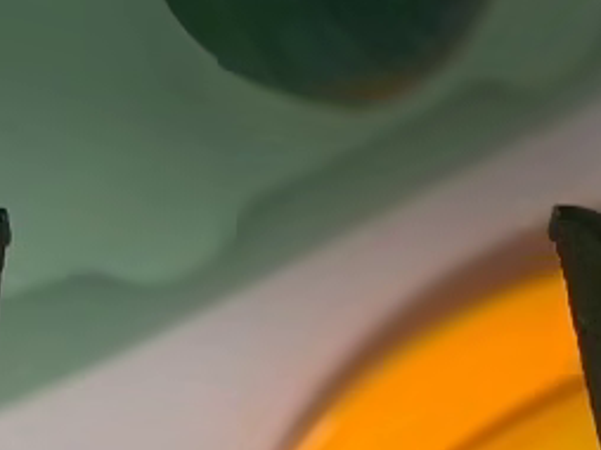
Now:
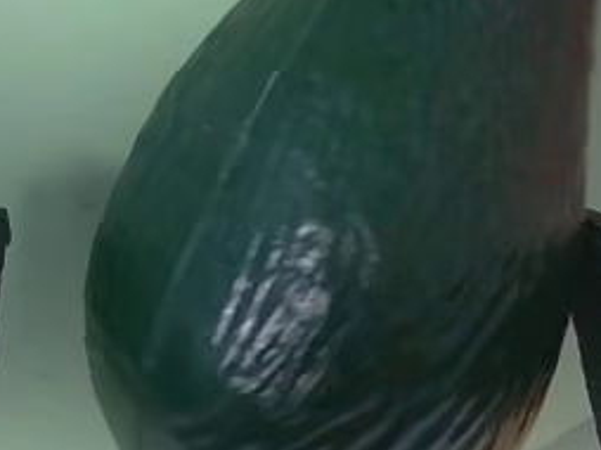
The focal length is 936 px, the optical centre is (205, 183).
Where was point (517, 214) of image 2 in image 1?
out of view
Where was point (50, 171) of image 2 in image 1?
out of view
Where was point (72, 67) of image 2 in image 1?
out of view
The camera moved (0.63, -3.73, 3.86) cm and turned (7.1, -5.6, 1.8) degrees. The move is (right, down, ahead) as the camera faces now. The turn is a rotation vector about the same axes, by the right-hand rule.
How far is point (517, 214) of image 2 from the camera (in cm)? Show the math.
Match in image 1: out of view, so can't triangulate
Depth by eye ~ 10.6 cm
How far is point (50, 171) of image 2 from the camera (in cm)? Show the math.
Match in image 1: out of view, so can't triangulate
Depth by eye ~ 13.7 cm
